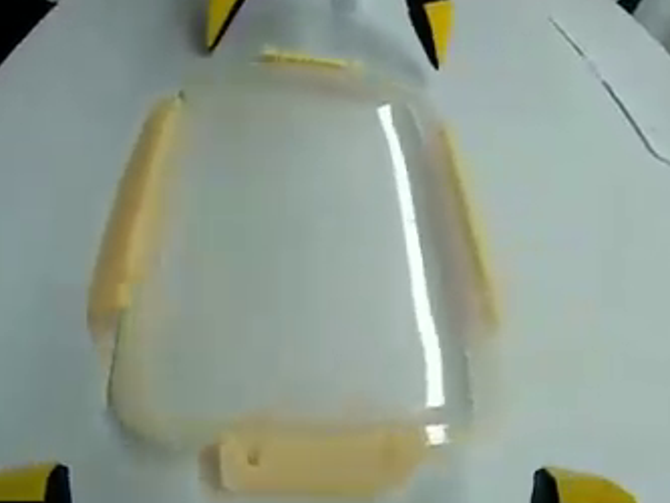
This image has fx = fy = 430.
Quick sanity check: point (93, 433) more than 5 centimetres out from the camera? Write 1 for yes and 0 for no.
1
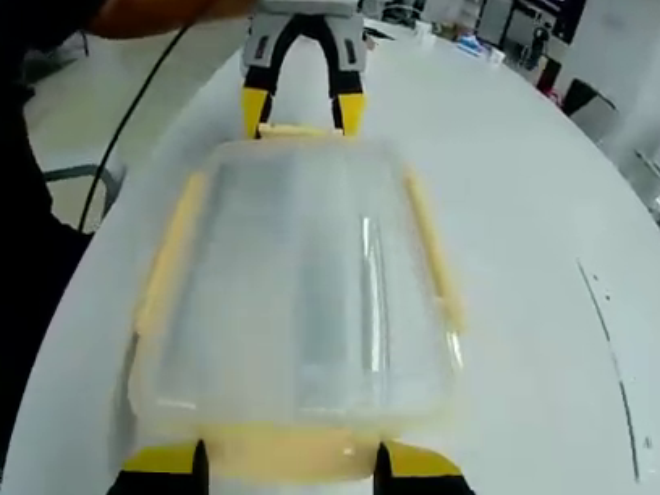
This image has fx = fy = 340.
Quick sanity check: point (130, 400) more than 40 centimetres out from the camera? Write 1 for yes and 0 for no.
0
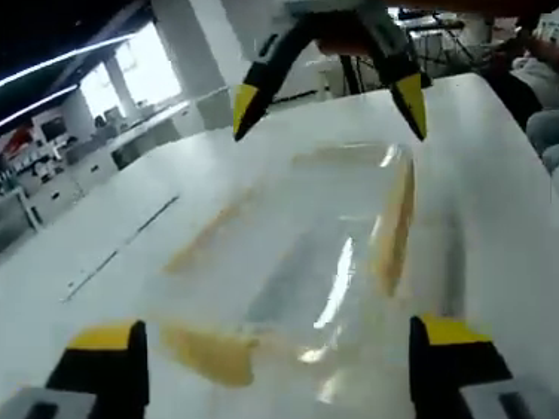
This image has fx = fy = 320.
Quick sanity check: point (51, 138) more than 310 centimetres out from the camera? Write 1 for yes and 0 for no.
1
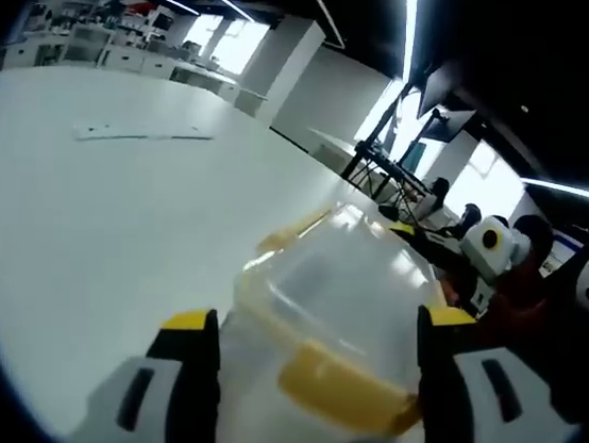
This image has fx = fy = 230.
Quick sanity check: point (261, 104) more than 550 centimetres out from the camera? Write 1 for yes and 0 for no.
0
